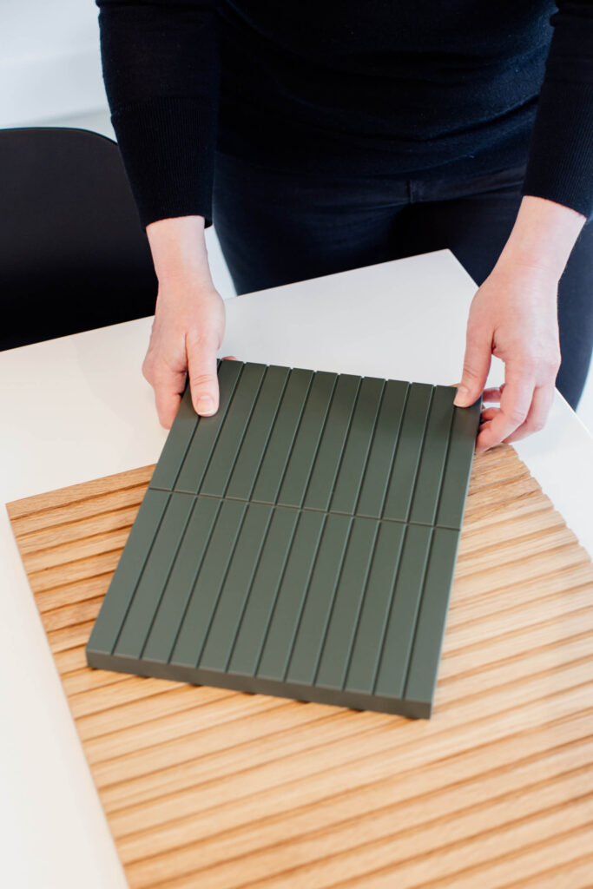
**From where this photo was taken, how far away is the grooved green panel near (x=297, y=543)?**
~86.7 centimeters

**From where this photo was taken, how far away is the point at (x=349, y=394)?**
~95.8 centimeters

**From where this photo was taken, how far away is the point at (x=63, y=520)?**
~93.5 centimeters

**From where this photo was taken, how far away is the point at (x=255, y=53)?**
~109.4 centimeters

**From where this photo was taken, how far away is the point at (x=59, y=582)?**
~89.8 centimeters

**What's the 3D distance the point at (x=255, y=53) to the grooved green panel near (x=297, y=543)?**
~46.3 centimeters

